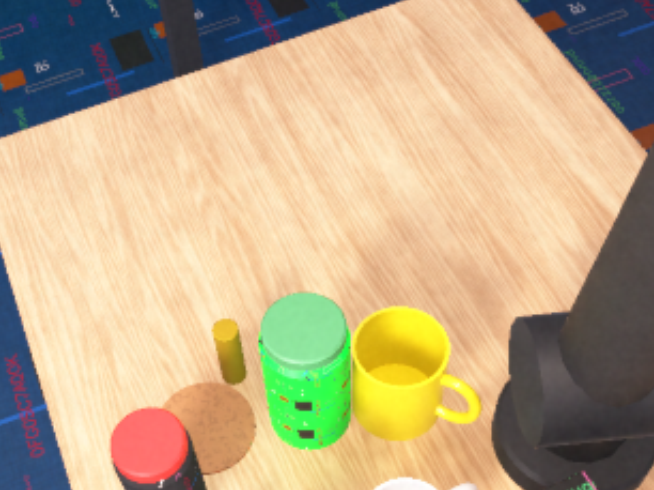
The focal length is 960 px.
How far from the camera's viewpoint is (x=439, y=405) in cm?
84.0

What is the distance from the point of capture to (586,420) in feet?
2.352

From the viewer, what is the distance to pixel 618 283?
594 millimetres

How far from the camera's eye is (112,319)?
93.7 centimetres

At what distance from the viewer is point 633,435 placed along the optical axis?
0.743 m

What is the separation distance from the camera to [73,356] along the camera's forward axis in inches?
35.90
